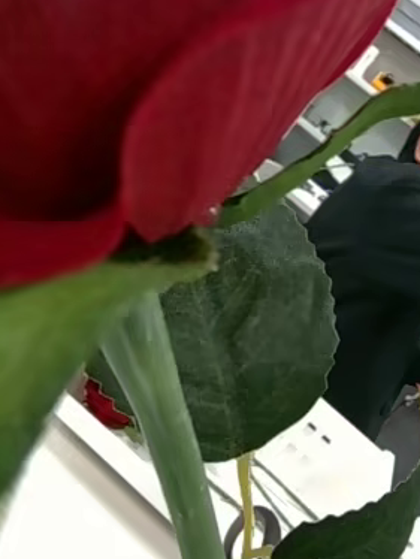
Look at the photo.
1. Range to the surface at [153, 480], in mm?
570mm
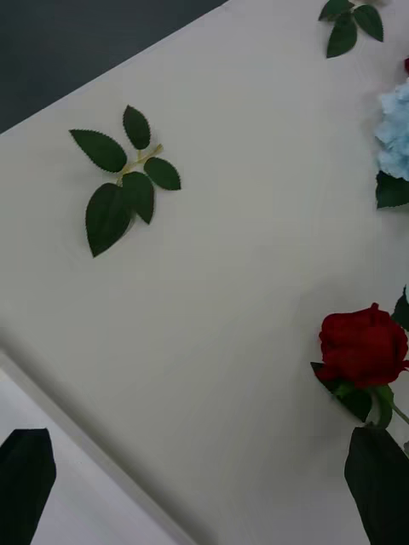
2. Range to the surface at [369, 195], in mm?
401mm
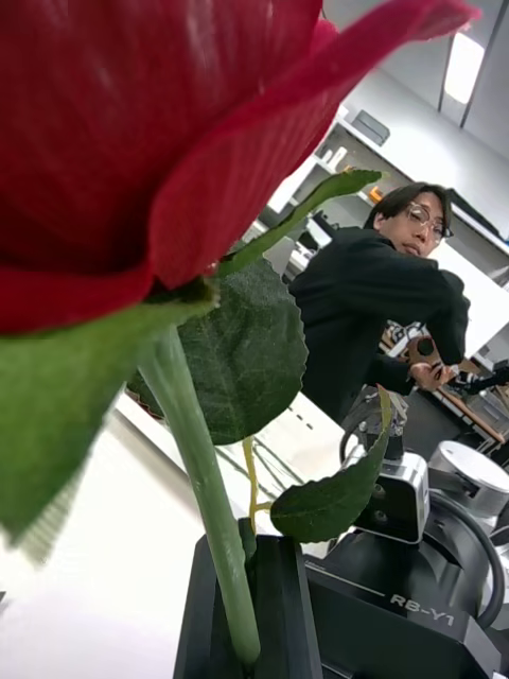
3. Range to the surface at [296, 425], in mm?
792mm
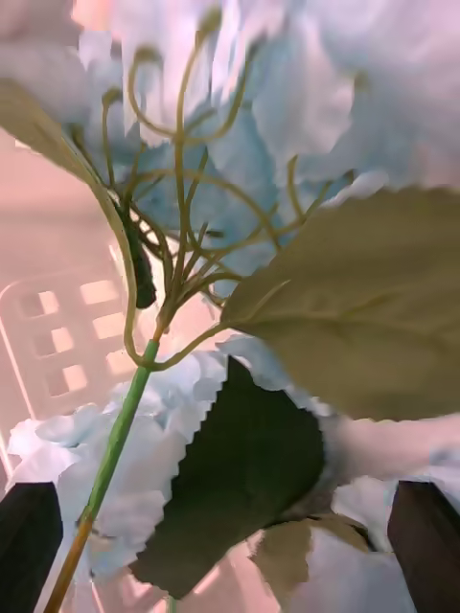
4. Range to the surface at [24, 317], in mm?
221mm
